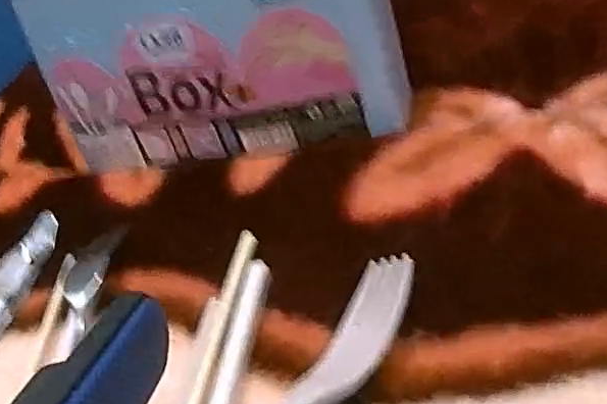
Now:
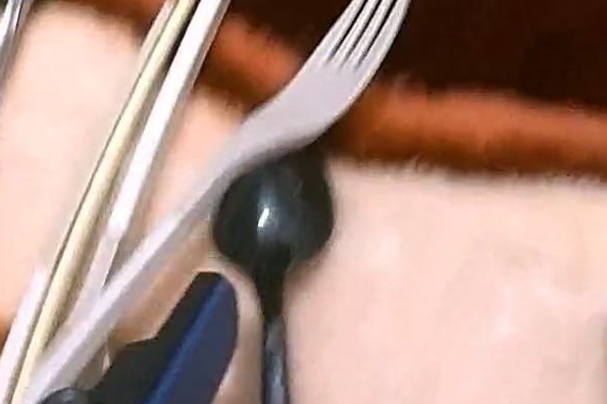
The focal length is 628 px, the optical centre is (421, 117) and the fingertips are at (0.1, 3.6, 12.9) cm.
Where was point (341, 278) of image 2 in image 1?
out of view
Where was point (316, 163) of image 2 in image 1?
out of view
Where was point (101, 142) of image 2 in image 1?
out of view
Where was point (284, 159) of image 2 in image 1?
out of view
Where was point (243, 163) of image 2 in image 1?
out of view
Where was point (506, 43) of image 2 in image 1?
[502, 283]
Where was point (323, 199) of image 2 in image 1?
out of view
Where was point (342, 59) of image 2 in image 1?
[367, 318]
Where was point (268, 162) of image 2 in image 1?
out of view
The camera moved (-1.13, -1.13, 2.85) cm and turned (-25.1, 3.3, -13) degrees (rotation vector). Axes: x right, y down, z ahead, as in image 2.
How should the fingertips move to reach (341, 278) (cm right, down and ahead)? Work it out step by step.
Match in image 1: out of view, so can't triangulate
Depth ≈ 14.1 cm
Right of the camera = (x - centre x) * depth / focal length = (341 - 421) * 14.1 / 628 = -1.8 cm
Down from the camera = (y - centre y) * depth / focal length = (278 - 117) * 14.1 / 628 = 3.6 cm
Offset = (right, down, depth) - fingertips = (-1.8, 3.6, 14.1) - (0.1, 3.6, 12.9) = (-1.9, 0.0, 1.2) cm
If I closed now, would that point be between the fingertips? maybe
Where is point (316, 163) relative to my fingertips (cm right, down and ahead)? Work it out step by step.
Match in image 1: out of view, so can't triangulate
Depth ≈ 15.0 cm
Right of the camera = (x - centre x) * depth / focal length = (316 - 421) * 15.0 / 628 = -2.5 cm
Down from the camera = (y - centre y) * depth / focal length = (163 - 117) * 15.0 / 628 = 1.1 cm
Offset = (right, down, depth) - fingertips = (-2.5, 1.1, 15.0) - (0.1, 3.6, 12.9) = (-2.6, -2.5, 2.1) cm
If I closed now, would that point be between the fingertips? no
